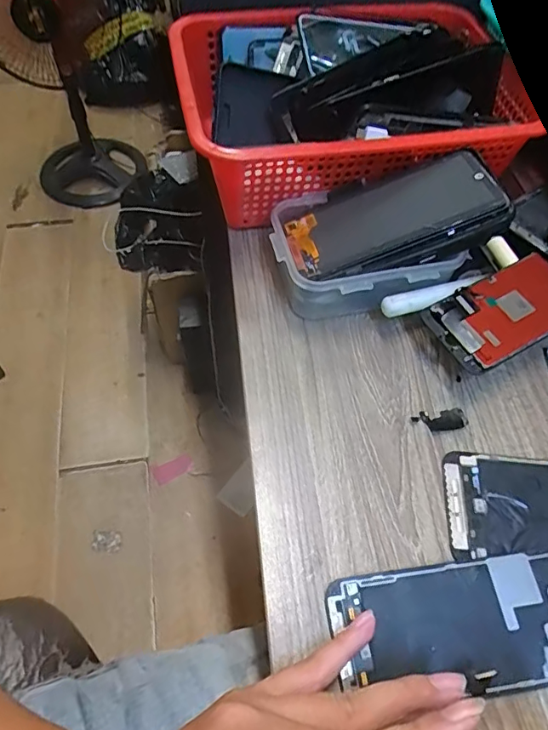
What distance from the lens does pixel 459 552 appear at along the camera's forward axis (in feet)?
1.022

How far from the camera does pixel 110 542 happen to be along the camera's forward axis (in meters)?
1.009

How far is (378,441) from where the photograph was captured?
1.148 feet

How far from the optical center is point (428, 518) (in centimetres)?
32.4

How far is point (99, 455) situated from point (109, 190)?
2.664 ft

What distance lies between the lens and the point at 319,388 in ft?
1.213

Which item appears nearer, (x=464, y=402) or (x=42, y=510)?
(x=464, y=402)

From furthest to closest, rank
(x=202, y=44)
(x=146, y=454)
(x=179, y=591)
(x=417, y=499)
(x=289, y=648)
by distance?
(x=146, y=454), (x=179, y=591), (x=202, y=44), (x=417, y=499), (x=289, y=648)

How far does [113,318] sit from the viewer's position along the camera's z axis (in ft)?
4.142

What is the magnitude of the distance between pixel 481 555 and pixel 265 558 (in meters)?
0.131

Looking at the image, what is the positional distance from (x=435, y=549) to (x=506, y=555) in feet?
0.137

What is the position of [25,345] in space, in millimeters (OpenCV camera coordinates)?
(-607, -49, 1243)

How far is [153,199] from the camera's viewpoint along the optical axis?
1072 millimetres

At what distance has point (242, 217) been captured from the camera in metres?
0.429

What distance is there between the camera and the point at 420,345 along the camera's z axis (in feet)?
1.294

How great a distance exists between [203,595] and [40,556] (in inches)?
12.85

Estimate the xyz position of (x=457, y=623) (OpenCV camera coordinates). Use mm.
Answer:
(103, 146, 287)

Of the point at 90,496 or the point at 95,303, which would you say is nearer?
the point at 90,496

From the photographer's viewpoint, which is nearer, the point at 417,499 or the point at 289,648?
the point at 289,648

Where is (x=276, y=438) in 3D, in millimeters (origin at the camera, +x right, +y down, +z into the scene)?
(1, 51, 349)

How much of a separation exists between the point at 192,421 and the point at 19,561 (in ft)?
1.405

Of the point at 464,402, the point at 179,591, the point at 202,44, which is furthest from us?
the point at 179,591

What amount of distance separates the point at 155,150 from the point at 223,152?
874mm
